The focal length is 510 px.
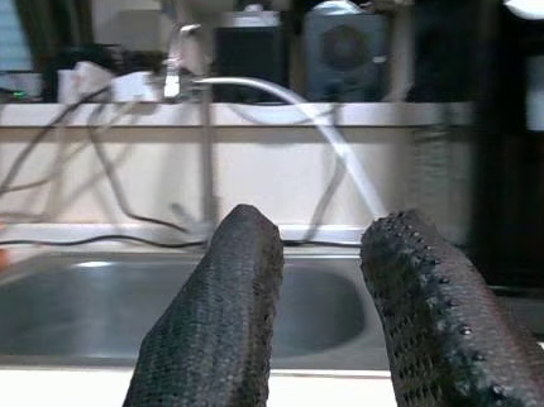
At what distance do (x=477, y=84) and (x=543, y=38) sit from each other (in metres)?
0.067

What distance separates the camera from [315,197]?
2.714 feet

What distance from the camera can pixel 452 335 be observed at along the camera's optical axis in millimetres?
63

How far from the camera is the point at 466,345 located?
0.061m

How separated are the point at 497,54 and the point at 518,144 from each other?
0.275 feet

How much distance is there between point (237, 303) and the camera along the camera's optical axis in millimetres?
69

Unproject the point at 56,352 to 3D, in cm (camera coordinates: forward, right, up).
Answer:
(73.8, -30.4, -21.0)

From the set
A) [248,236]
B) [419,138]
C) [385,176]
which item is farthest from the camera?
[385,176]

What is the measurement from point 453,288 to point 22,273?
765 mm

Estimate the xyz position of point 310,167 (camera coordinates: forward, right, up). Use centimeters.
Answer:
(82.5, 6.3, 5.9)

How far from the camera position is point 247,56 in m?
0.938

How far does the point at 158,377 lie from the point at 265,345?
0.014 meters

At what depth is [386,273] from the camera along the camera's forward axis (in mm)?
88

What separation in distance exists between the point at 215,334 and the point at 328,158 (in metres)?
0.770

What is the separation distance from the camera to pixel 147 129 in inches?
34.47

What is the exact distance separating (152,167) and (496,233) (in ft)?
1.956

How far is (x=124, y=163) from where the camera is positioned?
89.1 centimetres

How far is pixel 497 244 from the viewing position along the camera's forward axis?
1.535 feet

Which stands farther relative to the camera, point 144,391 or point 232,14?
point 232,14

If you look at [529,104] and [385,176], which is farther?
[385,176]

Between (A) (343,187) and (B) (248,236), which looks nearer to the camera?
(B) (248,236)

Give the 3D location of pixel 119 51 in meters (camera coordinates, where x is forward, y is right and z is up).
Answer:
(0.937, -0.279, 0.280)

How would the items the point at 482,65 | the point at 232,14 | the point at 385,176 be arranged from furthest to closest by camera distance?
the point at 232,14
the point at 385,176
the point at 482,65
